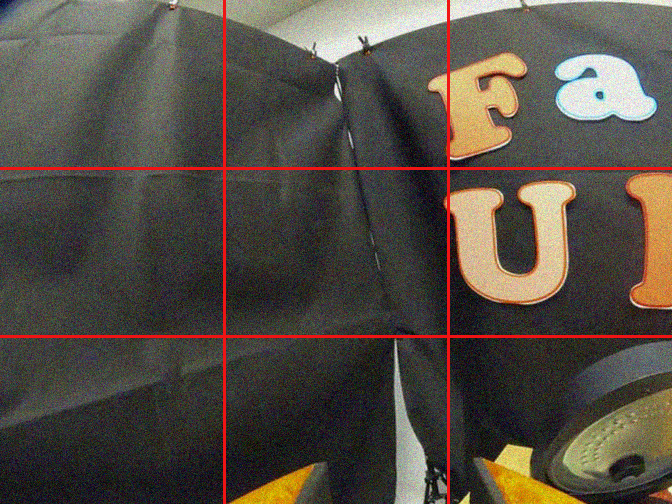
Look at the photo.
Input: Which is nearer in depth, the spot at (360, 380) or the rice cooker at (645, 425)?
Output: The rice cooker at (645, 425)
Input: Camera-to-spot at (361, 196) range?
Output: 45.8 inches
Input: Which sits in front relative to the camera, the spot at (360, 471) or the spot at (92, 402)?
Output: The spot at (92, 402)
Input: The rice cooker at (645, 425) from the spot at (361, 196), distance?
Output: 41.4 inches
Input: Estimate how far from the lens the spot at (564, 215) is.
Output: 27.6 inches
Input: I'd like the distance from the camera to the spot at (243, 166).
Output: 31.3 inches
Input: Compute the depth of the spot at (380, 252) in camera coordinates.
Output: 44.2 inches
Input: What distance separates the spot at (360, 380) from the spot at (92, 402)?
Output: 28.6 inches
